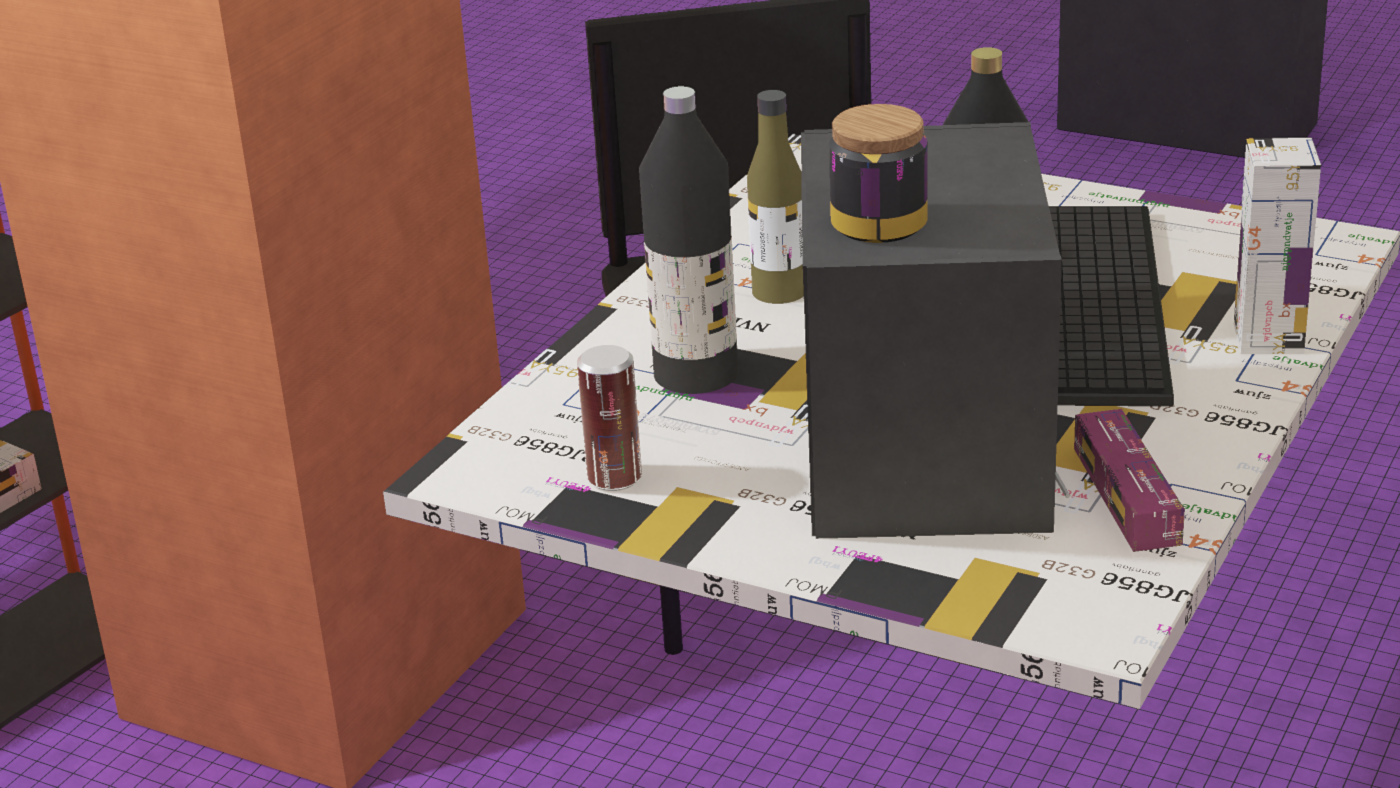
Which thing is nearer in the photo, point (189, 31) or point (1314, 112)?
point (189, 31)

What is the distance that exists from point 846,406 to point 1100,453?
0.263m

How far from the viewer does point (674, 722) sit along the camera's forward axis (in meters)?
3.319

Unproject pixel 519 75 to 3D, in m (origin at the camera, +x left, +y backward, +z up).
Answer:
(0.425, -5.482, 0.750)

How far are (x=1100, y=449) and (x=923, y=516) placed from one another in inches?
7.29

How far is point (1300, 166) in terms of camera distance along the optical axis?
226.9 cm

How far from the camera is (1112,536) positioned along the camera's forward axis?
6.896 ft

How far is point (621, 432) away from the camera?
217.9 cm

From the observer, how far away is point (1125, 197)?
8.898 ft

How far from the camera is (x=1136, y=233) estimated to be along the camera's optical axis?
2.591 metres

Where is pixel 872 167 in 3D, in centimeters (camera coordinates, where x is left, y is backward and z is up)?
(-14.7, -198.0, 19.3)

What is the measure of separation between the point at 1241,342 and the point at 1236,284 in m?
0.072

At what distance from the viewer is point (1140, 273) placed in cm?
250.7

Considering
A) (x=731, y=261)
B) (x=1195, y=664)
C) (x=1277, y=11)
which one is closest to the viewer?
(x=731, y=261)

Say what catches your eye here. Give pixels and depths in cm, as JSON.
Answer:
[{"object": "bottle", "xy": [775, 207], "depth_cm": 246.8}, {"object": "box", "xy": [1129, 480], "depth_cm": 210.7}]

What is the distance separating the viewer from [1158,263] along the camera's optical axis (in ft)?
8.407

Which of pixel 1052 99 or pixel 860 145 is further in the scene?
pixel 1052 99

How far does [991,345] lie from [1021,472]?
0.134 m
